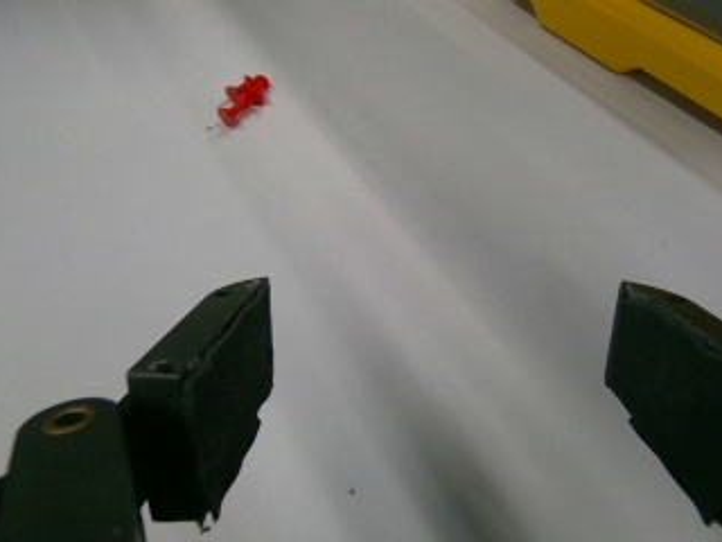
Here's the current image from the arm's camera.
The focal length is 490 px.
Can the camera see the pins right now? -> Yes
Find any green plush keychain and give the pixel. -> I can't see the green plush keychain here.
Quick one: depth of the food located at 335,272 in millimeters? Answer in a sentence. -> No food in view, so I can't say.
